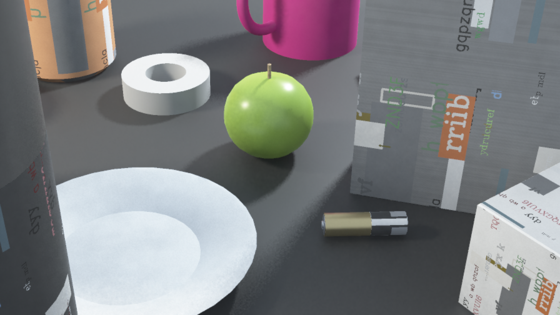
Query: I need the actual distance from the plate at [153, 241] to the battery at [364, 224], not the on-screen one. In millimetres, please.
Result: about 126 millimeters
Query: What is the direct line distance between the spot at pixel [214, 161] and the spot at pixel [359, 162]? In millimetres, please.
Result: about 106 millimeters
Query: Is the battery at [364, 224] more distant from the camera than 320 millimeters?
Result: yes
